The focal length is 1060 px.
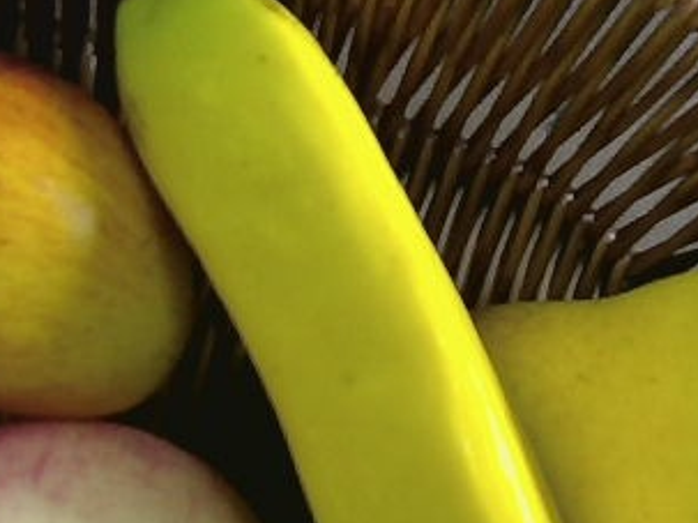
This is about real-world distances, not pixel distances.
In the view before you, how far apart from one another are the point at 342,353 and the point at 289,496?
6.9 centimetres

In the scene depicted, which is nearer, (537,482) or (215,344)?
(537,482)

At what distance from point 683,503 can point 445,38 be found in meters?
0.08

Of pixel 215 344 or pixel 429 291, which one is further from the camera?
pixel 215 344

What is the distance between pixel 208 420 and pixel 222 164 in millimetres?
67

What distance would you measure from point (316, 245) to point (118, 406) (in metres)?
0.05

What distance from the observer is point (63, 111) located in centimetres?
15.2

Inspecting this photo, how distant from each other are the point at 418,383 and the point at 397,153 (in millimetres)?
70

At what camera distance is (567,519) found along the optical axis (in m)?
0.15

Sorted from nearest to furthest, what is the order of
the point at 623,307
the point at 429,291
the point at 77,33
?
the point at 429,291 → the point at 623,307 → the point at 77,33

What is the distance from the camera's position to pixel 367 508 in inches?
5.23

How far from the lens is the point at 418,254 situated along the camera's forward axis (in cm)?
13.8

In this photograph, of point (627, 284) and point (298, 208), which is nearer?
point (298, 208)

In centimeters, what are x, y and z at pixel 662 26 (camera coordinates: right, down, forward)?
(5.0, -3.8, 16.7)

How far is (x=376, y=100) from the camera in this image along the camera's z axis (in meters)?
0.19

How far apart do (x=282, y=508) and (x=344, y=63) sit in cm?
8.1

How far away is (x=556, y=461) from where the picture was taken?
0.493 feet

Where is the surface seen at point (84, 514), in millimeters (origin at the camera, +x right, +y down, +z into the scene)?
(-34, 32, 139)

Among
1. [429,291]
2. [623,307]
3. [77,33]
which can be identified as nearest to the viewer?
[429,291]

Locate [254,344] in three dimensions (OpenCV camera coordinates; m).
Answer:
(-0.012, 0.011, 0.142)

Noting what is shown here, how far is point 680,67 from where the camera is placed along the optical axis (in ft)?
0.56

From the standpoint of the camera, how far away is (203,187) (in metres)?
0.14

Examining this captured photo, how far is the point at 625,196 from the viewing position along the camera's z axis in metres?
0.19
